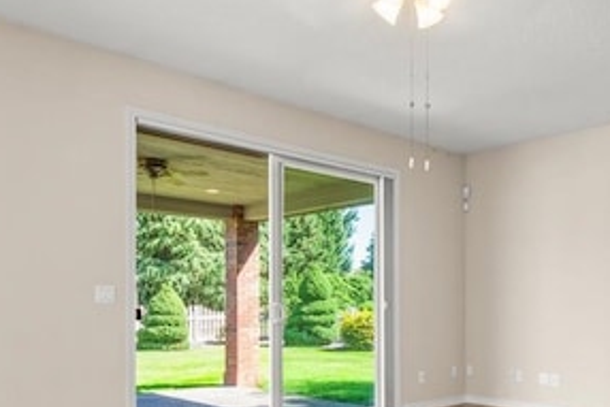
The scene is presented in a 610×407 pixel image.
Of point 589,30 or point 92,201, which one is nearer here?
point 589,30

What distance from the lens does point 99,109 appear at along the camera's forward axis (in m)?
4.45

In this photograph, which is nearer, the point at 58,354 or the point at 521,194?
the point at 58,354

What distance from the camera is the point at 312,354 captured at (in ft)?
17.4

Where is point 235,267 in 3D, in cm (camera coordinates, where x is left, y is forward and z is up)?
(73, 714, -76)

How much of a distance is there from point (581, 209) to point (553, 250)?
18.9 inches

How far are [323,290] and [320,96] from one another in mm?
1676

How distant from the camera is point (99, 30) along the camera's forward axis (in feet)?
13.7

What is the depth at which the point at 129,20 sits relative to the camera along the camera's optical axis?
3.97 meters

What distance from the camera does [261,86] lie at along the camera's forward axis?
490 centimetres

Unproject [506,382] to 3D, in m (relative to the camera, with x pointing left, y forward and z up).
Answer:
(-2.05, 5.68, -1.83)

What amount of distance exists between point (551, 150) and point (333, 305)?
2.59 meters

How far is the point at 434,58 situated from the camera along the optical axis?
13.4 ft

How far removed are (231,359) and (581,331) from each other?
4180mm

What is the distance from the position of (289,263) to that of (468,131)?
210 centimetres

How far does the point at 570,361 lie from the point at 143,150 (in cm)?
436

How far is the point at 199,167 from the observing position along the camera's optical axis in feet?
20.7

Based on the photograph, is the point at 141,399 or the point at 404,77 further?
the point at 141,399

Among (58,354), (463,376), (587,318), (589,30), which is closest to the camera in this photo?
(589,30)

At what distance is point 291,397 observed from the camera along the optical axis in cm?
526

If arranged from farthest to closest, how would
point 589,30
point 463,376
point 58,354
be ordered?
1. point 463,376
2. point 58,354
3. point 589,30

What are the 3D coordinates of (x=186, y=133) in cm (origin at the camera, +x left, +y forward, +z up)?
(79, 479, 48)

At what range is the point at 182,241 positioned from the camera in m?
7.09
